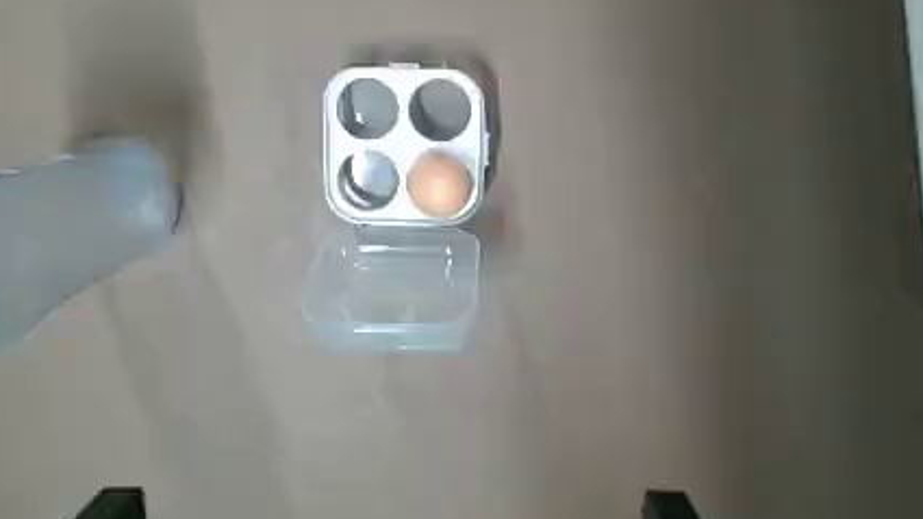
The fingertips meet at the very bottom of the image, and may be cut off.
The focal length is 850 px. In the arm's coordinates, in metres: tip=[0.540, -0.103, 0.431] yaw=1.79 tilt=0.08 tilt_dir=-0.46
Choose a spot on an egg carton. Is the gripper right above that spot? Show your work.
Egg carton: pixel (389, 114)
Spot straight below the gripper: (471, 194)
Offset right in the image ≈ -0.054 m
Offset up in the image ≈ 0.050 m
Image right, in the arm's axes = (cos(yaw), sin(yaw)) = (cos(1.79), sin(1.79)) = (-0.217, 0.976)
Image up, in the arm's axes = (-sin(yaw), cos(yaw)) = (-0.976, -0.217)
Move = offset right × image right + offset up × image up = -0.054 × (-0.217, 0.976) + 0.050 × (-0.976, -0.217) = (-0.037, -0.064) m
New position = tip + move = (0.540, -0.103) + (-0.037, -0.064) = (0.503, -0.167) m
Length of the move = √((-0.037)² + (-0.064)²) = 0.074 m
Lined up (within 0.02 m)? 0.074 ≥ 0.02, so no
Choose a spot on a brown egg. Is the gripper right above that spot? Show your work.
Brown egg: pixel (437, 179)
Spot straight below the gripper: (471, 194)
Offset right in the image ≈ -0.021 m
Offset up in the image ≈ 0.011 m
Image right, in the arm's axes = (cos(yaw), sin(yaw)) = (cos(1.79), sin(1.79)) = (-0.217, 0.976)
Image up, in the arm's axes = (-sin(yaw), cos(yaw)) = (-0.976, -0.217)
Move = offset right × image right + offset up × image up = -0.021 × (-0.217, 0.976) + 0.011 × (-0.976, -0.217) = (-0.006, -0.023) m
New position = tip + move = (0.540, -0.103) + (-0.006, -0.023) = (0.534, -0.126) m
Length of the move = √((-0.006)² + (-0.023)²) = 0.024 m
Lined up (within 0.02 m)? 0.024 ≥ 0.02, so no
